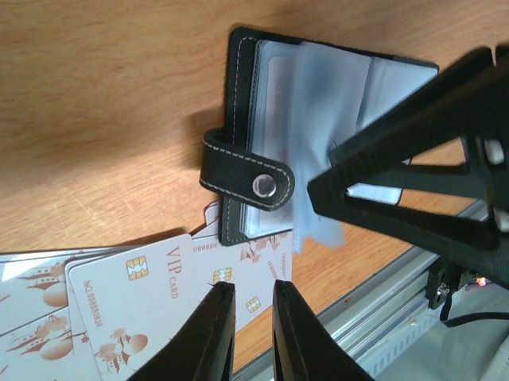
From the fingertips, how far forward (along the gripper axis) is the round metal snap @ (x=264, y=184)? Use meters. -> about 0.043 meters
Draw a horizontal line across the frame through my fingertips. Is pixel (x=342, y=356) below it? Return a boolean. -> true
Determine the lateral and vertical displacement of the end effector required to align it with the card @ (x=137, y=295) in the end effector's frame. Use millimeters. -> left 57 millimeters; down 40 millimeters
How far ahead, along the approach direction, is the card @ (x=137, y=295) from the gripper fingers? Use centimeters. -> about 4.0 centimeters
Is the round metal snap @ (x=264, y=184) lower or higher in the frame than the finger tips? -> higher
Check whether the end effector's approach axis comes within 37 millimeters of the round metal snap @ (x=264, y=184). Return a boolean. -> true
